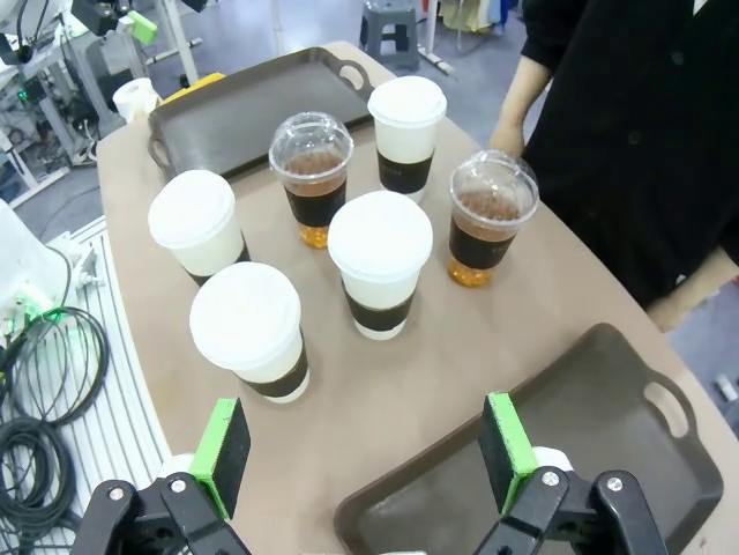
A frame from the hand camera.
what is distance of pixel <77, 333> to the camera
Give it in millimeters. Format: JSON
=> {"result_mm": 630}
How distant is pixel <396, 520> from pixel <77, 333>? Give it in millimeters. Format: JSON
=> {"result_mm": 636}
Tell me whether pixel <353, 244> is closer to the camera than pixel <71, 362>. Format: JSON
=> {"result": true}
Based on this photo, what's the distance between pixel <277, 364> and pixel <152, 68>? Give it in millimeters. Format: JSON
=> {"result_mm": 3102}
